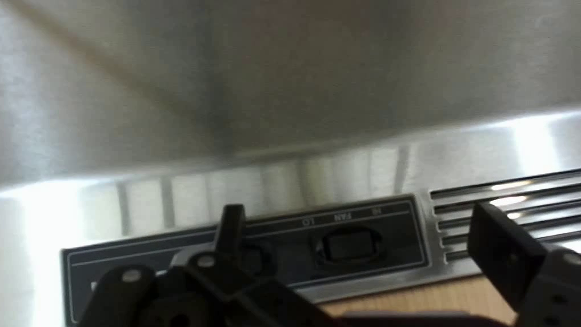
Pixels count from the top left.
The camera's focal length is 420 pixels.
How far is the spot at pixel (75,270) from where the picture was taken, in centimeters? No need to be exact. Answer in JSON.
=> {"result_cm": 16}
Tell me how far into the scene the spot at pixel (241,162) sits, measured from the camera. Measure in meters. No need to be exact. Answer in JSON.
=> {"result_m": 0.18}
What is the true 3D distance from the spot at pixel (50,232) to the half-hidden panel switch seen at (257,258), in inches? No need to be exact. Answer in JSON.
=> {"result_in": 3}
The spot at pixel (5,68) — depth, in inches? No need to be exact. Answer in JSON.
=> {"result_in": 5}
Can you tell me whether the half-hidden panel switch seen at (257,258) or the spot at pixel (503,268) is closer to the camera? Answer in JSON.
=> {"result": "spot at pixel (503,268)"}
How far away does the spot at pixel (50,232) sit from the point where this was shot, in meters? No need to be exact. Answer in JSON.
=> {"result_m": 0.16}
